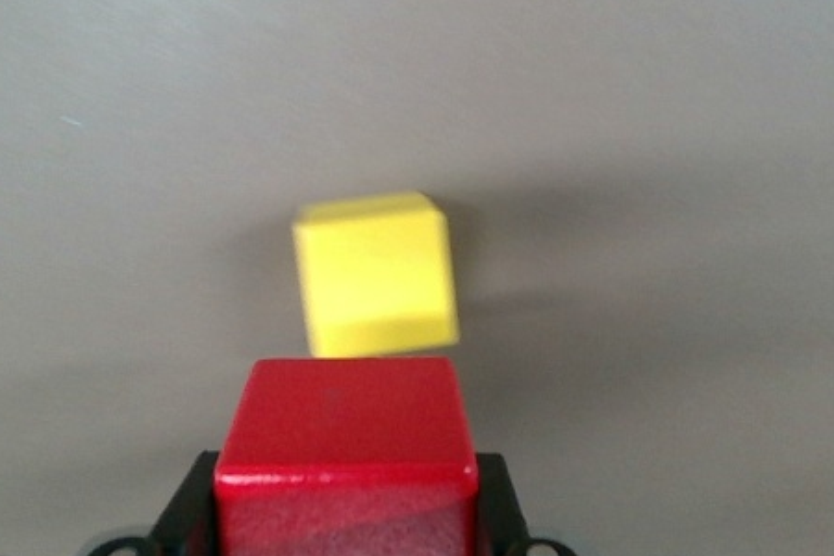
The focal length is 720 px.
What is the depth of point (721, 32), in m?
0.296
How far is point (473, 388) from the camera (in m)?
0.313
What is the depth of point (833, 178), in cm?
31.1
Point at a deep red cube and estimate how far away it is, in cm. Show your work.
Pixel: (345, 469)
Edge pixels: (217, 506), (473, 506)
Apparent span = 473 − 217 = 256 px
Physical span ≈ 4.8 cm
Depth = focal length × physical span ÷ apparent span = 720 × 4.8 ÷ 256 = 13.5 cm
